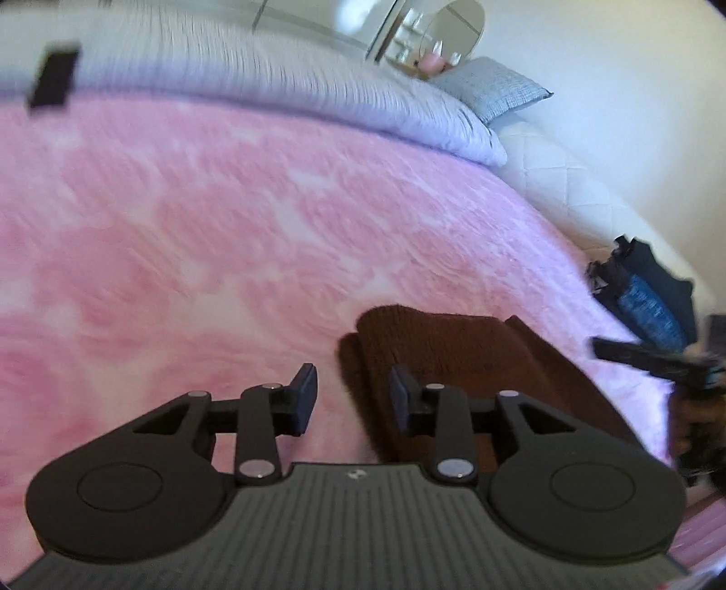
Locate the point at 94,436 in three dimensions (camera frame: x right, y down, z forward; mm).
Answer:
(-124, 69, 111)

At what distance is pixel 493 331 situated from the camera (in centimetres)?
26.5

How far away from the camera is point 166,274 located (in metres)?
0.204

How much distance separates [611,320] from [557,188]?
1.943 ft

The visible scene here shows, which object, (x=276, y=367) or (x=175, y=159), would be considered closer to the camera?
(x=276, y=367)

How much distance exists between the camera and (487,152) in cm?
107.5

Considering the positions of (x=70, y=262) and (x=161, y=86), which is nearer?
(x=70, y=262)

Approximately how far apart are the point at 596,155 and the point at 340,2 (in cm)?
168.7

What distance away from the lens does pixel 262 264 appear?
10.13 inches

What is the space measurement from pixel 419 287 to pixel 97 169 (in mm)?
352

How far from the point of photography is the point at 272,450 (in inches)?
2.65

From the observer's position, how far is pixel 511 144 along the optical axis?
3.653 ft

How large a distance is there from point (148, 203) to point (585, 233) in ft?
3.893

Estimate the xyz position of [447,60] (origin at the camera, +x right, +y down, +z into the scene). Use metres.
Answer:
(0.494, -1.244, 1.460)

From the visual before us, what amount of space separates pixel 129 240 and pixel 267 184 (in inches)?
7.17

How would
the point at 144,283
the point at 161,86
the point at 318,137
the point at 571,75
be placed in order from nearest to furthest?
the point at 144,283 → the point at 161,86 → the point at 318,137 → the point at 571,75

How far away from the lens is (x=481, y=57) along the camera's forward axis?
45.51 inches

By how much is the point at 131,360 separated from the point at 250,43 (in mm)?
671

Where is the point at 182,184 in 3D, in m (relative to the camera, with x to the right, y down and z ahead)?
(-0.170, -0.103, 0.285)

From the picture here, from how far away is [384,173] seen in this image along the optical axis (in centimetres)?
56.5

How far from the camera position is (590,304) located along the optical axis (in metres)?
0.614

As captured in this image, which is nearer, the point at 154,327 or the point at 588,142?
the point at 154,327

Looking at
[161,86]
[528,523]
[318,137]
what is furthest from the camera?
[318,137]
